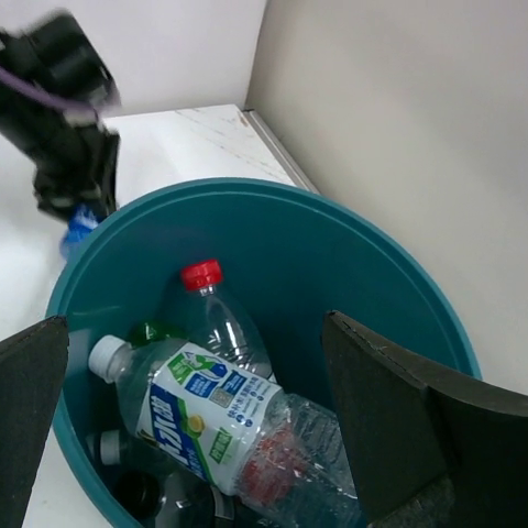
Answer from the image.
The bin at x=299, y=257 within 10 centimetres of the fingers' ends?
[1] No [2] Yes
[1]
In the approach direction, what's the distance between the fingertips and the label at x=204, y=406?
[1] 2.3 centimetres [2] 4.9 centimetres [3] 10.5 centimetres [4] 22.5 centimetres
[1]
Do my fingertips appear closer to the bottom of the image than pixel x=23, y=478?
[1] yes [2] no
[2]
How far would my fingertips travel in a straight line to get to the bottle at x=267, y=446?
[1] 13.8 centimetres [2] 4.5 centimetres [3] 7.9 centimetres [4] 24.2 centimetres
[1]
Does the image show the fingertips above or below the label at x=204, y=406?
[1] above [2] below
[1]
